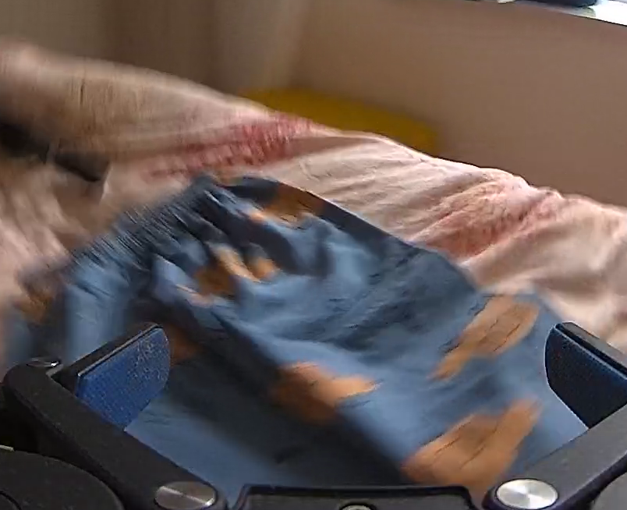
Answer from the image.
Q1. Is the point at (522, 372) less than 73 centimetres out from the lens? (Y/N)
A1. Y

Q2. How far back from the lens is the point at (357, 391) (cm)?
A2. about 31.5 centimetres

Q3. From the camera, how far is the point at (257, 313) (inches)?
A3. about 14.9 inches

